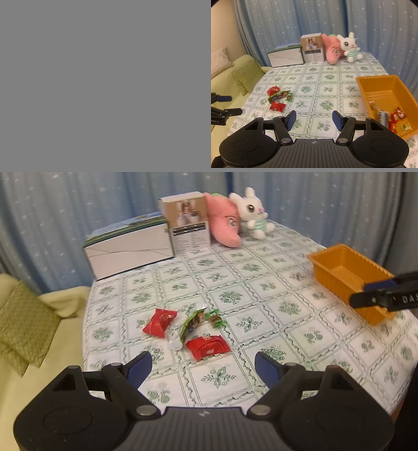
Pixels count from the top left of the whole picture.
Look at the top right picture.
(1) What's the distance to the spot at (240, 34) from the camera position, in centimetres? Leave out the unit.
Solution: 104.0
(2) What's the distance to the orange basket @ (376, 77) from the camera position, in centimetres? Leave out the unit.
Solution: 32.7
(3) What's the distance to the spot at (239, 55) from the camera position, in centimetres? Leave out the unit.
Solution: 119.5
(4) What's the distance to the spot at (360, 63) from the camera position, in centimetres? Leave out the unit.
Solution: 54.2
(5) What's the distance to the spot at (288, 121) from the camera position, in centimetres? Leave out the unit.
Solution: 9.8
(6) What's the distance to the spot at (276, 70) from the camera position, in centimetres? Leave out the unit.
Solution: 65.7
